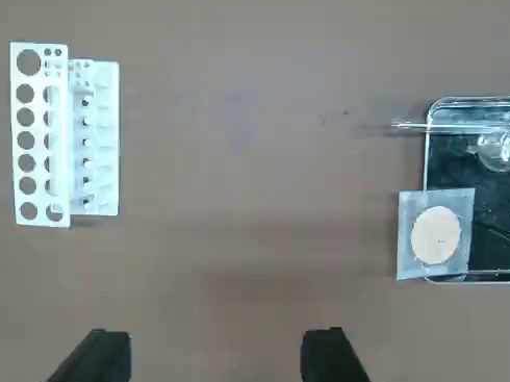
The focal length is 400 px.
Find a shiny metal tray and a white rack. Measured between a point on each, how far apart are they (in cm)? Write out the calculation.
Shiny metal tray: at (494, 262), depth ≈ 59.0 cm
White rack: at (65, 101), depth ≈ 48.4 cm
Gap across the image ≈ 62.3 cm
Depth gap = 59.0 - 48.4 = 10.6 cm
Total distance = √(gap across the image² + depth gap²) = √(62.3² + 10.6²) = 63.2 cm
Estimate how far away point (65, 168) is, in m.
0.497
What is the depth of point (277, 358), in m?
0.628
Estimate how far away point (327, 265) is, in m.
0.601
